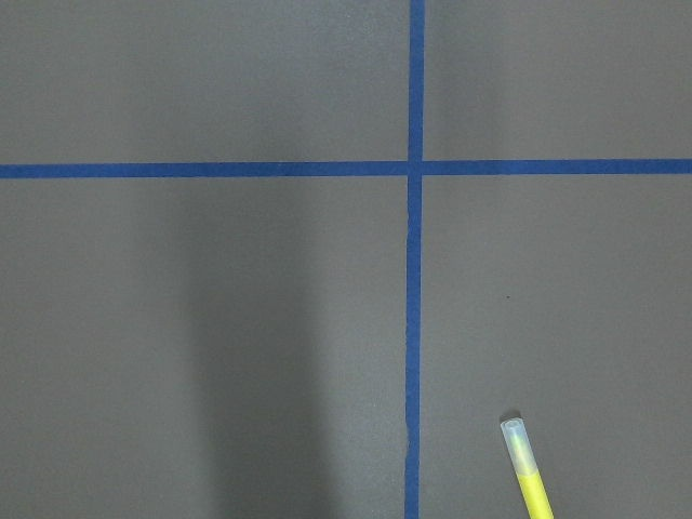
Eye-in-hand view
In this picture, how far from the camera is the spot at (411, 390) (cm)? 35.4cm
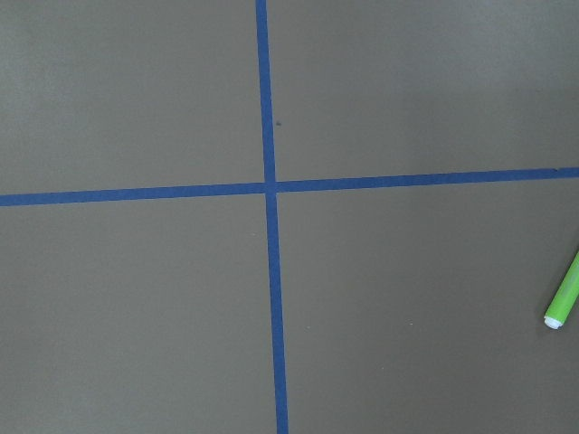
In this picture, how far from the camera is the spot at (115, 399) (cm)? 36.6cm
